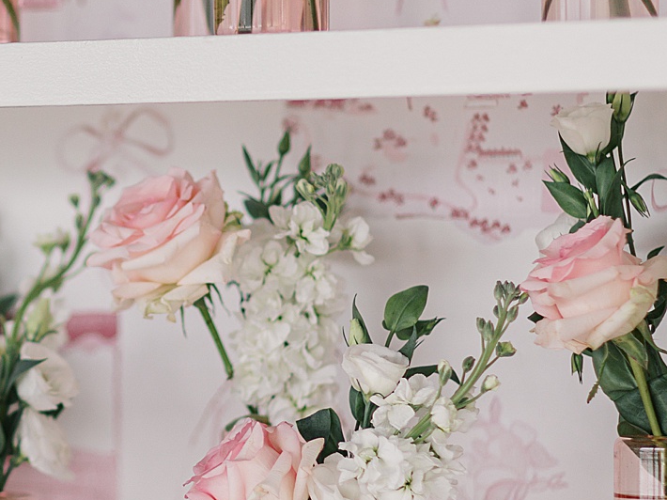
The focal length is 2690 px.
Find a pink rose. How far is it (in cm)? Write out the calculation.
Location: (166, 242)
Opposite edges: (111, 288), (222, 196)
Size in the image = √((222 - 111)² + (288 - 196)²) = 144 px
Actual size ≈ 6.5 cm
Depth = focal length × actual size / size in the image = 2690 × 6.5 / 144 = 121.4 cm
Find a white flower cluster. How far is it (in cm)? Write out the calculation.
Location: (291, 310)
Opposite edges: (273, 423), (309, 201)
Size in the image = √((309 - 273)² + (423 - 201)²) = 225 px
Actual size ≈ 10.6 cm
Depth = focal length × actual size / size in the image = 2690 × 10.6 / 225 = 126.7 cm
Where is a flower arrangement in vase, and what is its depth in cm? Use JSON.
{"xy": [645, 399], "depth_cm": 120.7}
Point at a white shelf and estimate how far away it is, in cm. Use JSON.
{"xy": [69, 71], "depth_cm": 120.6}
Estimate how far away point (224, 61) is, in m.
1.18
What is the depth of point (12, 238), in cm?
143.0
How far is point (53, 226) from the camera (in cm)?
142.1
